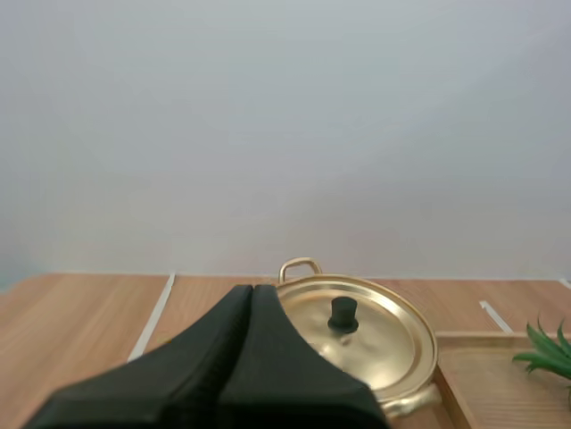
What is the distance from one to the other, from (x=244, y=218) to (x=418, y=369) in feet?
0.987

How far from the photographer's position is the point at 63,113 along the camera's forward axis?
1.419 feet

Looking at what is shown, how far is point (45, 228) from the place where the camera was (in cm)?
49.2

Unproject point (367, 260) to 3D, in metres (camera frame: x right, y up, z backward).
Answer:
(0.115, -0.071, -0.529)

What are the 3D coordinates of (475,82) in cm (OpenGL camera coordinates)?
(23.1, 16.5, -43.4)

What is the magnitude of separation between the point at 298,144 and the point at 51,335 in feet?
1.222

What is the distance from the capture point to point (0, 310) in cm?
42.9

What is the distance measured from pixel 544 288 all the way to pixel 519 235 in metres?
0.094

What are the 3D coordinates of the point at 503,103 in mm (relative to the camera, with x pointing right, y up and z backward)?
(274, 143, -445)

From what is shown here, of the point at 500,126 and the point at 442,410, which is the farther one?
the point at 500,126

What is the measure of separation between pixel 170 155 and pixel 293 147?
0.162 meters

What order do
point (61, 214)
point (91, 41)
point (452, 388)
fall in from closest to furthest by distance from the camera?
1. point (452, 388)
2. point (91, 41)
3. point (61, 214)

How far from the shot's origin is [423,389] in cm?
23.7

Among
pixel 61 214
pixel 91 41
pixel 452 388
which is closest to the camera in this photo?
pixel 452 388

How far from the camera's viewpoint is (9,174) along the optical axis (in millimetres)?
460

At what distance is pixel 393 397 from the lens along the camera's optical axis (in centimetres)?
24.4

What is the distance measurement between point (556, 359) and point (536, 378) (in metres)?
0.042

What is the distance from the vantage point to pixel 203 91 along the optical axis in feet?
1.404

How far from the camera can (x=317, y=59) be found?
418 millimetres

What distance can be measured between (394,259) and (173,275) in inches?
13.21

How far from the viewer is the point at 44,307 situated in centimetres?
44.0

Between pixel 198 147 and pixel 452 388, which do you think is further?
pixel 198 147

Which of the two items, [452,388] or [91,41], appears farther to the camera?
[91,41]
